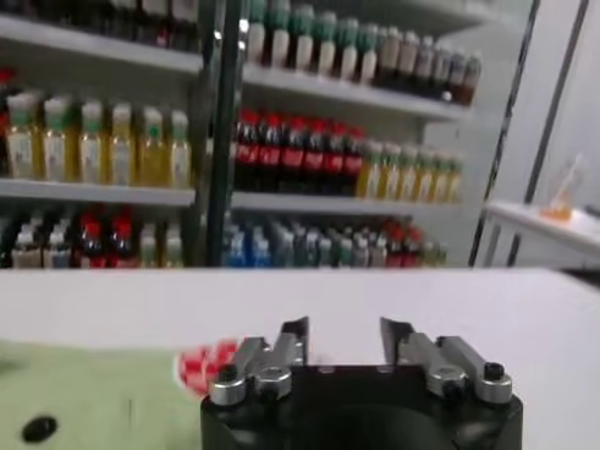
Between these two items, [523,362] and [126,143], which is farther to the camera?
[126,143]

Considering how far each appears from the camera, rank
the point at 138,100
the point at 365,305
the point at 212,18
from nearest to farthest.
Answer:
the point at 365,305, the point at 212,18, the point at 138,100

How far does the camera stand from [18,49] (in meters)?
1.177

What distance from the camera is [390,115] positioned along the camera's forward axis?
1.677 m

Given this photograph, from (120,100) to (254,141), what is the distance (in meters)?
0.472

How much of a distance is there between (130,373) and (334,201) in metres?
1.025

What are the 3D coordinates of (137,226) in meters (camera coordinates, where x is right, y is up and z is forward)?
(-0.490, -0.006, 1.250)

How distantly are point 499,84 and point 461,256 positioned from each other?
638 mm

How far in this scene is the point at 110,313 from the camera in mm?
369

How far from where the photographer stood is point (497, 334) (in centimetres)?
43.6

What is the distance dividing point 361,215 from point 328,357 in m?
1.282

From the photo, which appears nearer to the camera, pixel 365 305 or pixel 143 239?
pixel 365 305

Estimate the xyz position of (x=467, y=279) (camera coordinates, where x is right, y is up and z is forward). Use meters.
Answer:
(0.250, -0.081, 0.585)

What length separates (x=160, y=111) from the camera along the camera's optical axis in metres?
1.161

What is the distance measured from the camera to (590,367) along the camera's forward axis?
1.301ft

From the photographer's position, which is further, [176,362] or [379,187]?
[379,187]

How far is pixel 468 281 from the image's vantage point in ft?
1.902

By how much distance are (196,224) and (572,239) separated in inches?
40.81

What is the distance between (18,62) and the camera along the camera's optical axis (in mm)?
1190

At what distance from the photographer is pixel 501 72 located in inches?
54.17

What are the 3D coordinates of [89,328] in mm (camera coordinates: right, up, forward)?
(-175, -86, 343)

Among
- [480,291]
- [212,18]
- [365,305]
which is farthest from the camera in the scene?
[212,18]

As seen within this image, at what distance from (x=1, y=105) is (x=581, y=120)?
2795 millimetres
